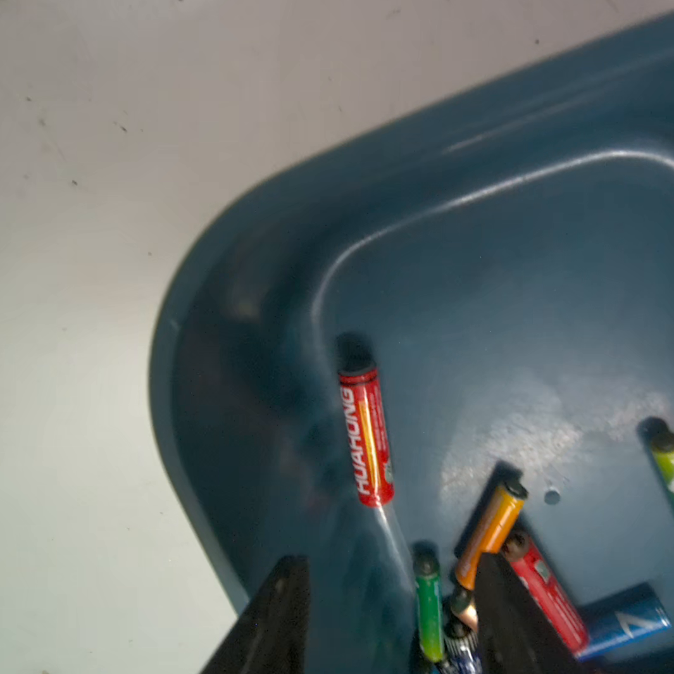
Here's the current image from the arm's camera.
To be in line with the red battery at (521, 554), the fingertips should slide 0.046 metres right.
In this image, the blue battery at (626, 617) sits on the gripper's right.
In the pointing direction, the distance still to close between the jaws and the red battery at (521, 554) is 0.043 metres.
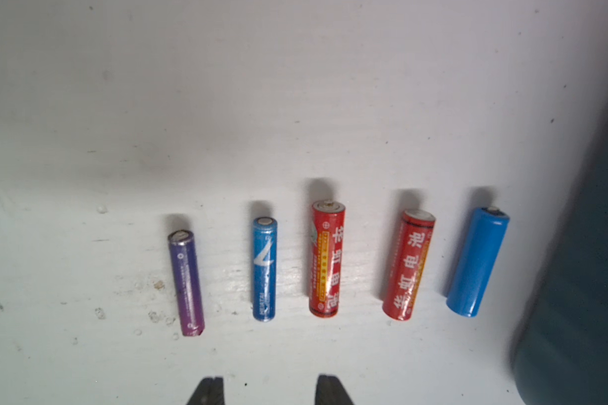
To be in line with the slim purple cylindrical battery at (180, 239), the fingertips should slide 0.036 metres left.
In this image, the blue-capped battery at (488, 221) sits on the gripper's right.
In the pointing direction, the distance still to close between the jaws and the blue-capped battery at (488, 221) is 0.064 metres.
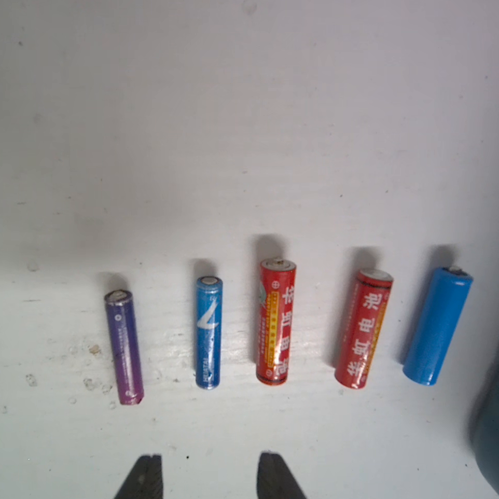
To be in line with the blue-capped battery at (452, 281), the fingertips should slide 0.096 metres right.
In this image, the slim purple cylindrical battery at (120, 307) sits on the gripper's left.
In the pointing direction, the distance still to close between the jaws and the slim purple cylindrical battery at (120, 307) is 0.042 metres.
